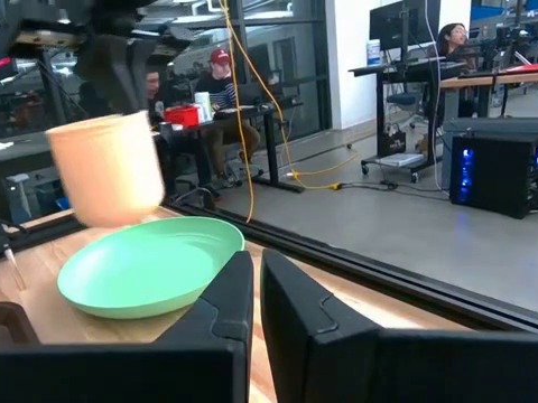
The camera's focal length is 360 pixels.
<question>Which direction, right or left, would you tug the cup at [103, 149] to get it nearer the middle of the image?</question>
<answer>Right</answer>
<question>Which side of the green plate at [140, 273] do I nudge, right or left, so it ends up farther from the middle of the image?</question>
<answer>Right</answer>
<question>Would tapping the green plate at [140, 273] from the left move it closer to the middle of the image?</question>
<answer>Yes</answer>
